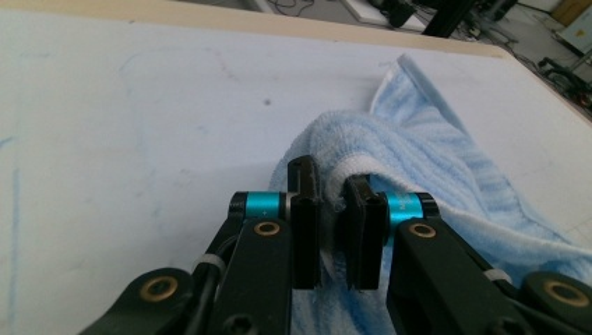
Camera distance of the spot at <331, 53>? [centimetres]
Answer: It's roughly 31.1 cm from the lens.
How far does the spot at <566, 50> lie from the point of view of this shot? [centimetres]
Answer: It's about 338.4 cm away.
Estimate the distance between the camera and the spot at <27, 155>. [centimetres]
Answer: Close to 14.5 cm.
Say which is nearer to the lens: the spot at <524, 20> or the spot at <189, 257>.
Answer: The spot at <189, 257> is closer.
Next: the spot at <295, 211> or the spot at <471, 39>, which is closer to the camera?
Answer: The nearer one is the spot at <295, 211>.
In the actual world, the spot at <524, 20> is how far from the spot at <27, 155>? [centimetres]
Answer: Roughly 494.6 cm.
